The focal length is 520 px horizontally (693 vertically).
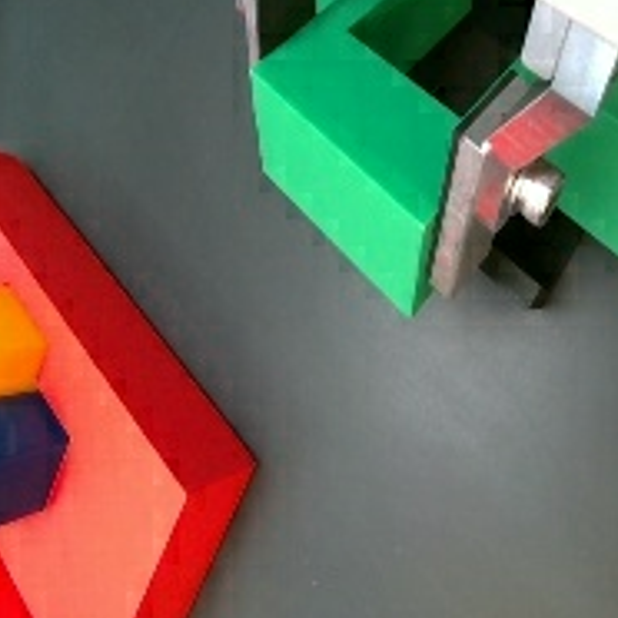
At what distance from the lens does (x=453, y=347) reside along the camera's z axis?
0.214m

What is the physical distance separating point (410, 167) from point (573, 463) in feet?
0.376

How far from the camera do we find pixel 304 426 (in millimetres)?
246

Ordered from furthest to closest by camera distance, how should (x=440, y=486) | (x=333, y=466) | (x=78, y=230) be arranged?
1. (x=78, y=230)
2. (x=333, y=466)
3. (x=440, y=486)

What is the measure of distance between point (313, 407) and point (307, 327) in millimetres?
28

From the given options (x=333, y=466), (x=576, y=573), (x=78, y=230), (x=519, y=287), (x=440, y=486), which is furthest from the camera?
(x=78, y=230)

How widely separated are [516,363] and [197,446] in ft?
0.456

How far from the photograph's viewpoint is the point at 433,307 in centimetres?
21.7

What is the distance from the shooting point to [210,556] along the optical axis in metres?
0.265

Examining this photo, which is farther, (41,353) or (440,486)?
(41,353)

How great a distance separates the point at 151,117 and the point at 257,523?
17.5cm

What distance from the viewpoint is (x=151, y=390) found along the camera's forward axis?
0.812 feet

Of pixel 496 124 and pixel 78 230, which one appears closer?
pixel 496 124

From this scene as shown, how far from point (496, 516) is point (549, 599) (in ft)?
0.094

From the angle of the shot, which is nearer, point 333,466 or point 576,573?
point 576,573

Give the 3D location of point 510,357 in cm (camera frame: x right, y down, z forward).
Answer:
(8.0, 1.4, 20.3)

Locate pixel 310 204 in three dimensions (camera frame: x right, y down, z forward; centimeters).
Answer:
(0.1, -2.6, 17.1)

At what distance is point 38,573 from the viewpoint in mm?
253

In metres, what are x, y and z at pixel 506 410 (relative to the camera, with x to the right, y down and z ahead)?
(0.078, 0.030, 0.204)

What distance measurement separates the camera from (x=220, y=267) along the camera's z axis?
26.9cm

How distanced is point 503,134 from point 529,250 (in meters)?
0.096

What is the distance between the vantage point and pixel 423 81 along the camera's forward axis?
8.38 inches

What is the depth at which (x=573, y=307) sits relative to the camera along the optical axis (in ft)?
0.631
